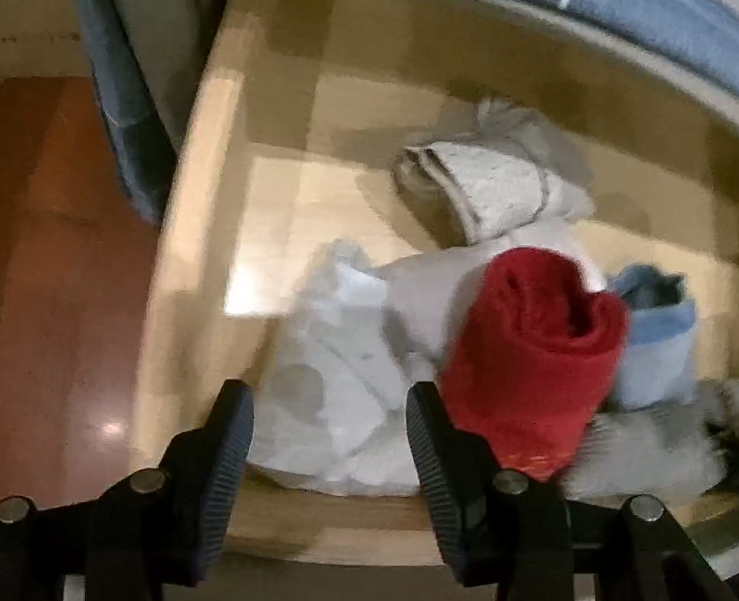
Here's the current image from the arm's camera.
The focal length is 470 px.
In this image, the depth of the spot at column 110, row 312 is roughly 49.3 centimeters.
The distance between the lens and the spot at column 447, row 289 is 19.8 centimeters.
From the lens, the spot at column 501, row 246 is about 20.0 centimeters away.
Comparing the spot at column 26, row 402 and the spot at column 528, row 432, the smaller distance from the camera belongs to the spot at column 528, row 432.
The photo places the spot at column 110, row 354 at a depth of 48.8 centimeters.
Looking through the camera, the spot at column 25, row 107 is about 47.7 centimeters away.
